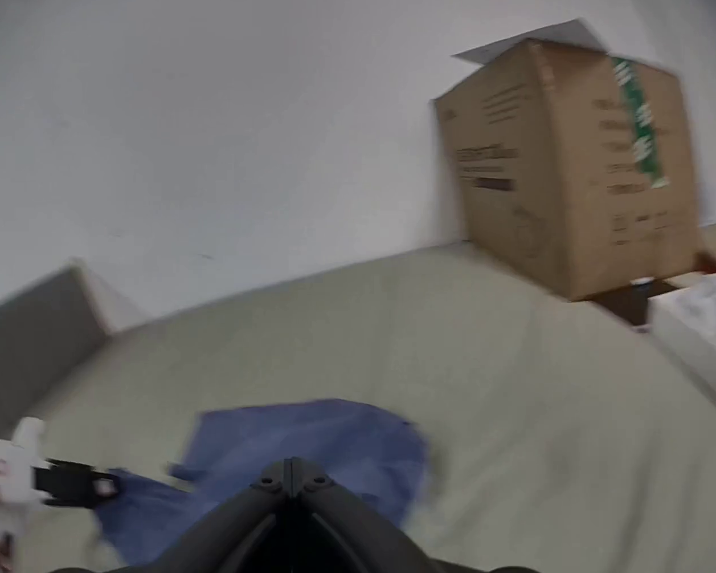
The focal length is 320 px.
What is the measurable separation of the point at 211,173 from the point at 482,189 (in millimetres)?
863

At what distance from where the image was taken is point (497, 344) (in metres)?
0.49

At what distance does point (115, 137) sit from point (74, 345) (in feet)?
2.68

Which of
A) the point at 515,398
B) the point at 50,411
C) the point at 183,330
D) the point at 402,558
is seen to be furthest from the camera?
the point at 183,330

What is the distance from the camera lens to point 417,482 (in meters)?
0.28

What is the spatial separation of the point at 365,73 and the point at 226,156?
545mm

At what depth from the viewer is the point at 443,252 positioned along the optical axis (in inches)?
40.55

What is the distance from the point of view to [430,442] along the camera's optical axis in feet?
1.10

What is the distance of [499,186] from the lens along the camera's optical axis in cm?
77.1

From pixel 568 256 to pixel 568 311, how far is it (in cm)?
10.2

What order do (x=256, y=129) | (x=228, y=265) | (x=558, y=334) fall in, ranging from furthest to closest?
(x=228, y=265), (x=256, y=129), (x=558, y=334)

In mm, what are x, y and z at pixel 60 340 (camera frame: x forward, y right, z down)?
(799, -1050, 161)

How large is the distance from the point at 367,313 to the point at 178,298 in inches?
32.63

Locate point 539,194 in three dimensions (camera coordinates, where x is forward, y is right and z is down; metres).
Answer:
(0.603, 0.380, -0.196)

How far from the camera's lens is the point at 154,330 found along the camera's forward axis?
3.147ft

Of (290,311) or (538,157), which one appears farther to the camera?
(290,311)

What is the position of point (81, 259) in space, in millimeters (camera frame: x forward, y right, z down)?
(1021, -1145, -156)

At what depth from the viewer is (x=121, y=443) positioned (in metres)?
0.40

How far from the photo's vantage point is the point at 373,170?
105.4cm

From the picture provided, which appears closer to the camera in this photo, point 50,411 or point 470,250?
point 50,411

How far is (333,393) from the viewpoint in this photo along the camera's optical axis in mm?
458

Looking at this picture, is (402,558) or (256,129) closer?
(402,558)

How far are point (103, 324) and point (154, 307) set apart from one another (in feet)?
0.86
